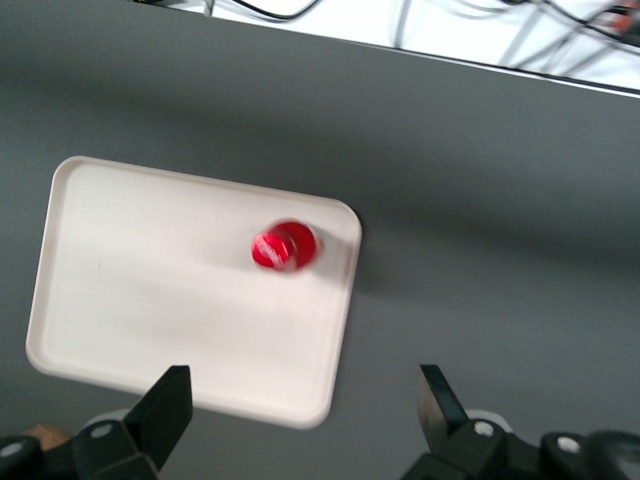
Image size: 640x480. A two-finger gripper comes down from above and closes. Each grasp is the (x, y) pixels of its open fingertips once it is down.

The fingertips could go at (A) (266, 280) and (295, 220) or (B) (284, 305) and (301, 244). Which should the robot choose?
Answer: A

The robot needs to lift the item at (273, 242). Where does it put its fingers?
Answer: [[272, 281], [289, 219]]

